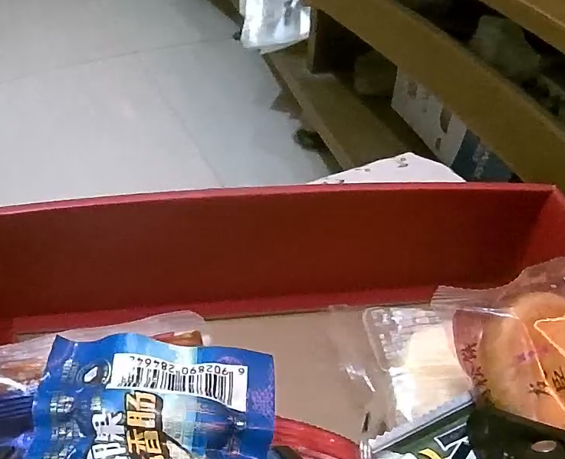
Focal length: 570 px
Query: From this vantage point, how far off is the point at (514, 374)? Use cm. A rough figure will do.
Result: about 17 centimetres
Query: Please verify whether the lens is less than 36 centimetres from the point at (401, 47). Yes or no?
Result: no
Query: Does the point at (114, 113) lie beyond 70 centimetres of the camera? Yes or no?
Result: yes
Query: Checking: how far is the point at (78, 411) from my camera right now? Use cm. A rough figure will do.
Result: about 14 centimetres
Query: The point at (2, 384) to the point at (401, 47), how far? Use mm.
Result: about 485 millimetres
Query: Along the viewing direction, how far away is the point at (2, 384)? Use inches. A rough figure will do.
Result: about 7 inches
